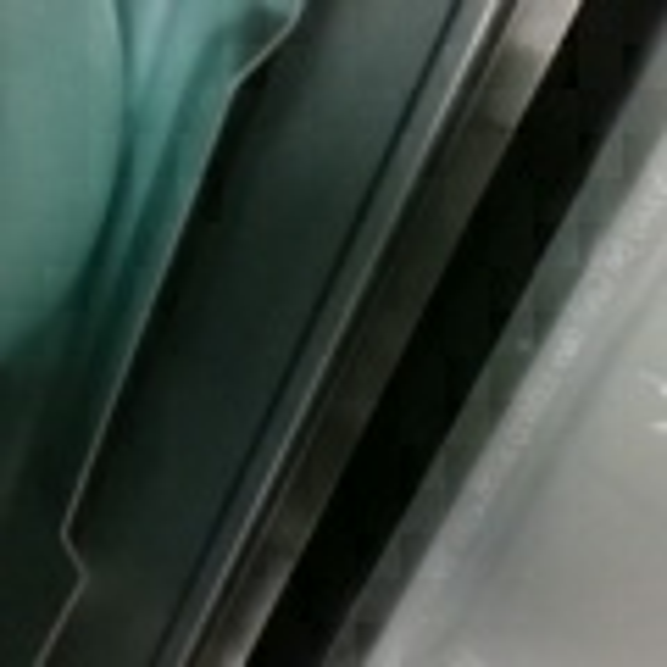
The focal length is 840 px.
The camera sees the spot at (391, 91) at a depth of 175 mm.
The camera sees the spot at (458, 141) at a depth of 172 mm.
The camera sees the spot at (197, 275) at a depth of 200 mm.
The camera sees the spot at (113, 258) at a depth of 140 mm.
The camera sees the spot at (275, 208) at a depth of 189 mm.
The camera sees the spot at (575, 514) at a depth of 196 mm.
